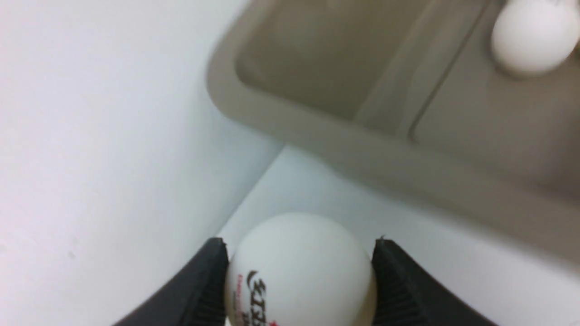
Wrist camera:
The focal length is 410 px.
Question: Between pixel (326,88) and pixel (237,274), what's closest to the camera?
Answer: Pixel (237,274).

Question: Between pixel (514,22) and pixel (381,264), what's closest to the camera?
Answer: Pixel (381,264).

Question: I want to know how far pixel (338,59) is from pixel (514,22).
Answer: 9.5 centimeters.

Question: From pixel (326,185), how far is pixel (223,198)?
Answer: 6.5 centimeters.

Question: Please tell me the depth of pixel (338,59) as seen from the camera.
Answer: 24.2 centimeters.

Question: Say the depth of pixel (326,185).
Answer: 25.3 centimeters.

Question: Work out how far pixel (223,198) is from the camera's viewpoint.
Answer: 25.7 centimeters.

